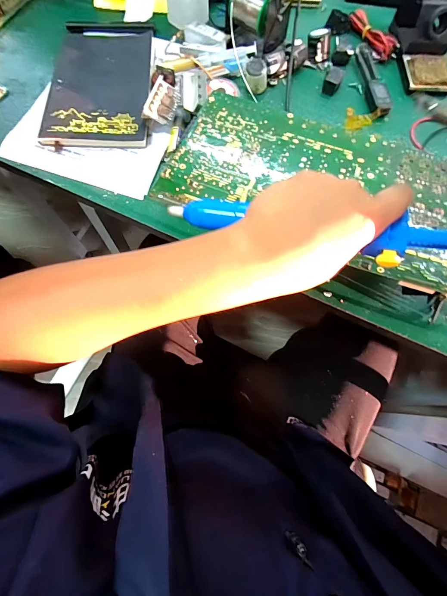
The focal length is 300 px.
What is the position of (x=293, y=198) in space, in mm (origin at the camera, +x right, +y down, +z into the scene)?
(48, -69, 208)

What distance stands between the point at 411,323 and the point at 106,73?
54.3cm

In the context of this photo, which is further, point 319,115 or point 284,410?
point 284,410

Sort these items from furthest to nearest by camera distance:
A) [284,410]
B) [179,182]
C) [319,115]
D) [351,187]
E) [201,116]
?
[284,410], [319,115], [201,116], [179,182], [351,187]

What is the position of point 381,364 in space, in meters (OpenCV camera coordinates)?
(0.288, 0.122, 0.548)

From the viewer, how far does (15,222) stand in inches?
49.52

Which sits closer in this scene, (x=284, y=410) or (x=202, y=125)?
(x=202, y=125)

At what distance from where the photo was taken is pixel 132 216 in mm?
384

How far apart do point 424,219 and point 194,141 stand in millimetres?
287

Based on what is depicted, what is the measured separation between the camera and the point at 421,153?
37.3 centimetres

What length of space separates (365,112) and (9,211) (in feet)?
4.585

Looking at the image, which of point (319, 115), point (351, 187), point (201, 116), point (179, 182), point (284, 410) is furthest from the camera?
point (284, 410)

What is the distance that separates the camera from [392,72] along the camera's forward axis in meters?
0.491

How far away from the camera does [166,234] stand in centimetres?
38.2

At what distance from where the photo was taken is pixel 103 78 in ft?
1.456

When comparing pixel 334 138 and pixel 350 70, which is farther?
pixel 350 70

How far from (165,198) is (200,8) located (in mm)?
375

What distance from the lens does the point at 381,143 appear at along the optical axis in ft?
1.260

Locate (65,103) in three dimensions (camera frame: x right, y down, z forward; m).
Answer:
(-0.224, -0.275, 0.426)

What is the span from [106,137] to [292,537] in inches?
19.04

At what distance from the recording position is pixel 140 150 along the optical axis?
0.419 meters

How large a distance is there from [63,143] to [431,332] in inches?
20.73

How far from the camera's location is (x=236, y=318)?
113.3cm
